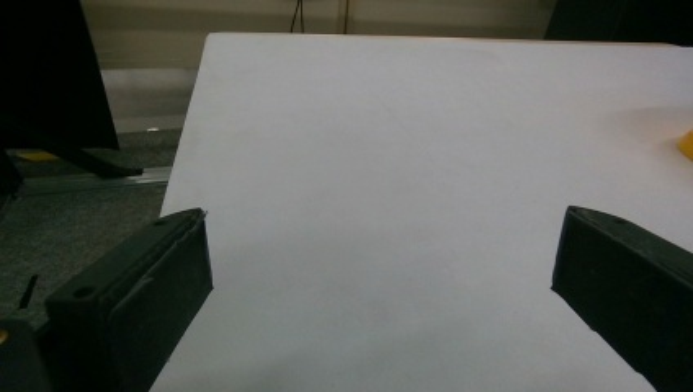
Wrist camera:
Taking 2.8m as the threshold, is the spot at <143, 77> beyond it from the camera? (Y/N)
N
Quick one: depth of the spot at <147, 61>, in meters? Round it.
1.17
So how far away from us is the spot at <134, 57> in this picture, in meters? Round it.
1.15
Tell me whether the spot at <396, 327> is closer to the camera than the spot at <581, 106>. (Y/N)
Y
Let me know whether the spot at <46, 216> is farther from the camera than 0.5m. (Y/N)
Y
Is the spot at <22, 129> less than 0.4m from the camera? (Y/N)
N
Determine the distance from the spot at <134, 57> to the spot at <143, 77>. Report lengths in meters. Round it.
0.14
What's the 3D distance the spot at <46, 216> to the spot at <22, 129>, in meters? Round it.
0.28
